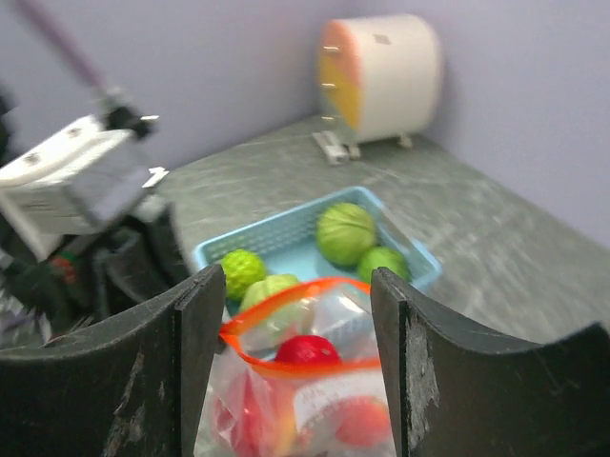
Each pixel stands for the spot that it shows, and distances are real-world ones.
line length pixel (564, 314) to pixel (117, 359) = 63.3cm
distance camera to pixel (251, 261) = 53.3cm
pixel (84, 31)-pixel (111, 325) closer to camera = pixel (111, 325)
